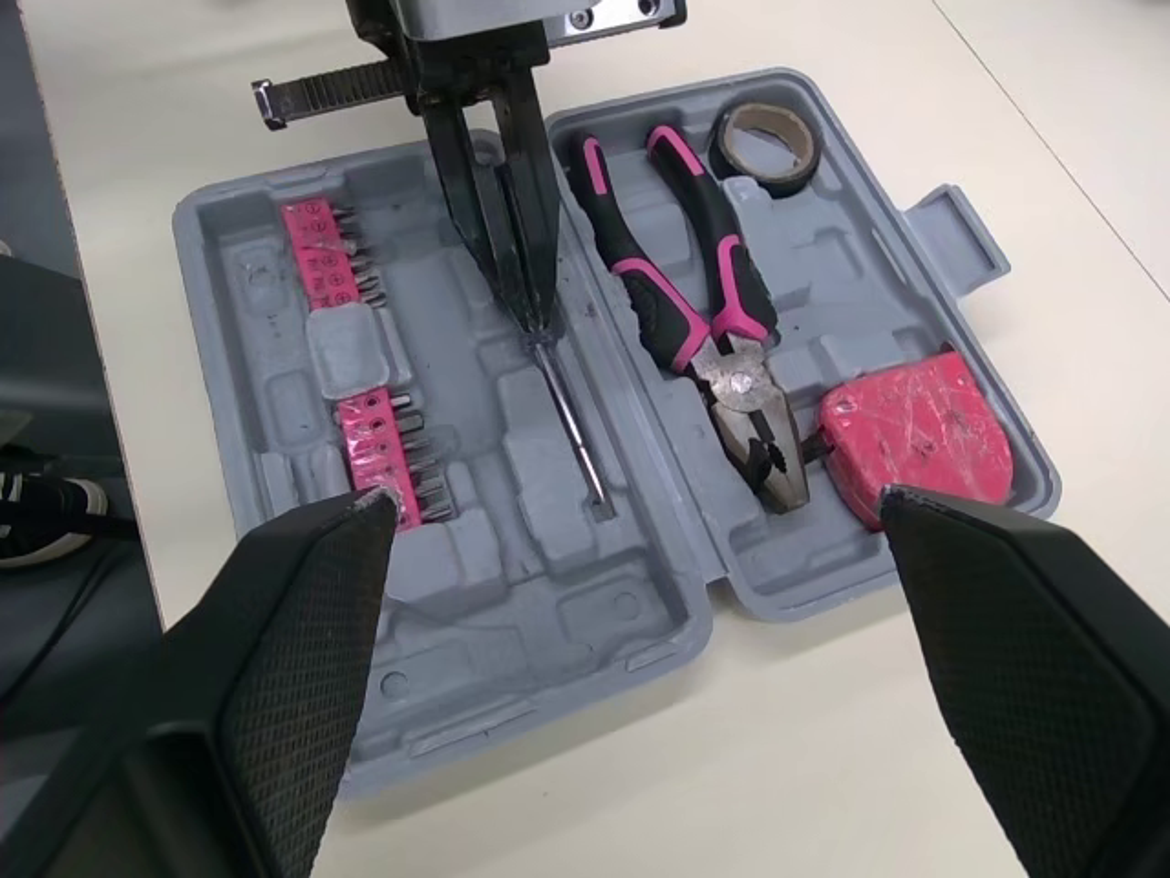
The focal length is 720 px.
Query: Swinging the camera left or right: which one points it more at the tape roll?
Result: right
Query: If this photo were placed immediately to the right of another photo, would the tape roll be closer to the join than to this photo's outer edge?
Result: no
